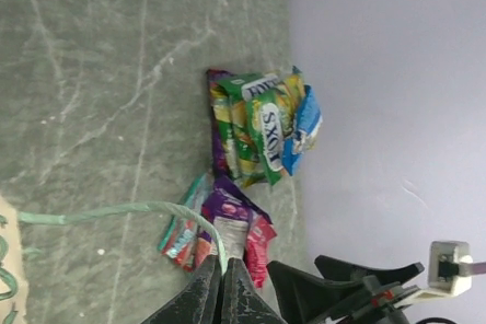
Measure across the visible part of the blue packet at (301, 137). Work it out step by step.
Actual span ≈ 11.4 cm
Endpoints: (288, 172), (316, 98)
Span in pixels = √((316 - 288)² + (172 - 98)²) = 79 px
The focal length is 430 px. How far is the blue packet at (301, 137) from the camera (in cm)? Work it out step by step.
Depth = focal length × actual span / span in pixels = 430 × 11.4 / 79 = 62.1 cm
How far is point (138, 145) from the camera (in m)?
0.51
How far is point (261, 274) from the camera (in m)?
0.57
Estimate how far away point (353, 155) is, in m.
0.84
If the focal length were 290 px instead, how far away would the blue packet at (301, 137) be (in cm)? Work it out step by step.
Depth = focal length × actual span / span in pixels = 290 × 11.4 / 79 = 41.8 cm
